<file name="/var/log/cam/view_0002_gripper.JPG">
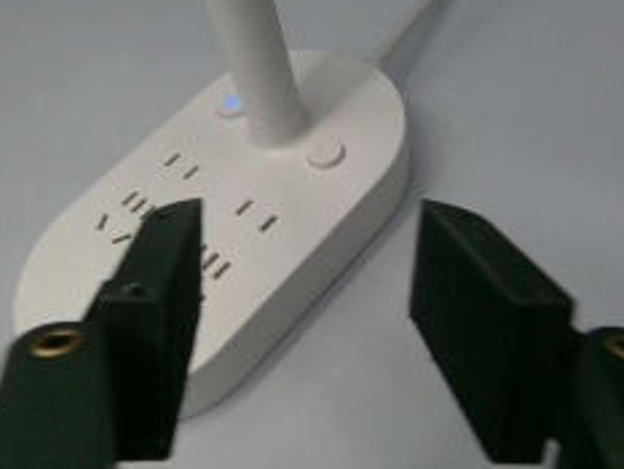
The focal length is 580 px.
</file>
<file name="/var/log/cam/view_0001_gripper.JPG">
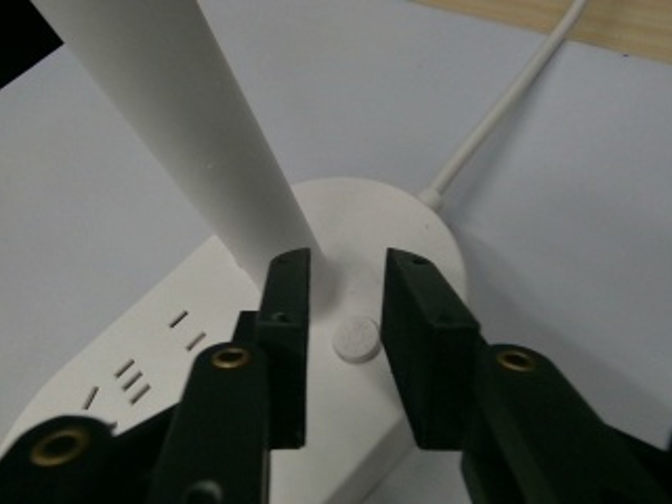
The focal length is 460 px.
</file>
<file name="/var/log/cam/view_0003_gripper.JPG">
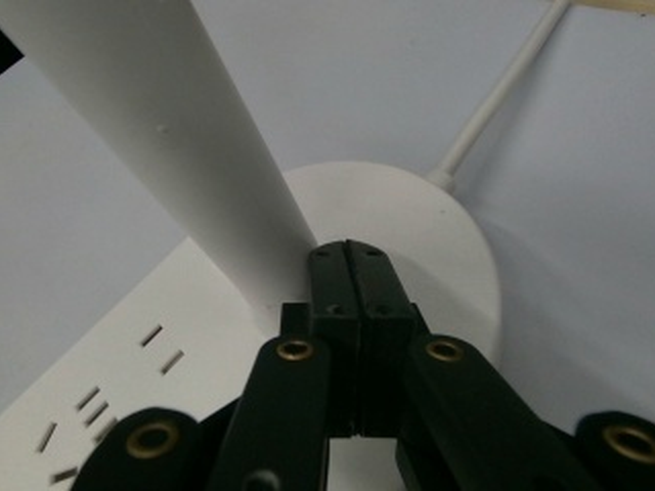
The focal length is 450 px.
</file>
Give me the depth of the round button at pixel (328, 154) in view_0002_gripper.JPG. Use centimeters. around 22.3 cm
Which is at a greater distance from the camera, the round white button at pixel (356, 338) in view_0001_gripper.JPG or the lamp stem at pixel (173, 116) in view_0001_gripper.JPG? the round white button
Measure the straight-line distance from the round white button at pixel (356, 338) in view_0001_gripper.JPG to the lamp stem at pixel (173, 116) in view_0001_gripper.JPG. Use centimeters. around 8.2 cm
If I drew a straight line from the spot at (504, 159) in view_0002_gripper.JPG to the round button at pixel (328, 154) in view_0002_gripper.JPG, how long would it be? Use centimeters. around 7.7 cm
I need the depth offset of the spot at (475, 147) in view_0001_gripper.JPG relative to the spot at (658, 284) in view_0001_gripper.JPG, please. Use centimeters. around 4.3 cm
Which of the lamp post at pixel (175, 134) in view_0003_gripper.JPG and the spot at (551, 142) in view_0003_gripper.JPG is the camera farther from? the spot at (551, 142) in view_0003_gripper.JPG
